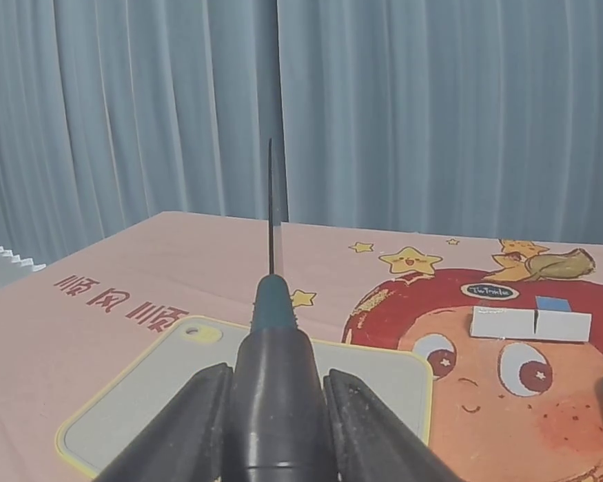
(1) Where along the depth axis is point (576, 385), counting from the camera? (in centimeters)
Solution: Somewhere near 24.9 centimeters.
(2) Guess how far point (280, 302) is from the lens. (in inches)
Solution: 3.7 inches.
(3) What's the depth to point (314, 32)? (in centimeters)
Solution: 95.1 centimeters.
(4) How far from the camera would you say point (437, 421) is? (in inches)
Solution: Looks like 9.7 inches.
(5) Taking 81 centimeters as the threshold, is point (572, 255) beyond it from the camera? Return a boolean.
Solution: false
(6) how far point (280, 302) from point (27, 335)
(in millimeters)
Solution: They're about 405 millimeters apart.
